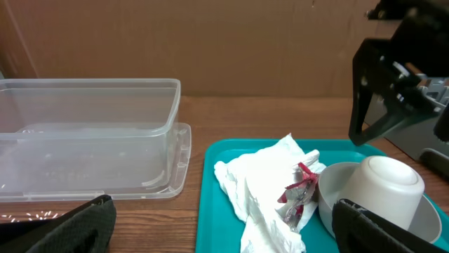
### If the gripper's fingertips are the origin and the axes are the camera's (x right, y down, z forward), what are the white cup's coordinates in cm?
(15.2, 2.3, 12.1)

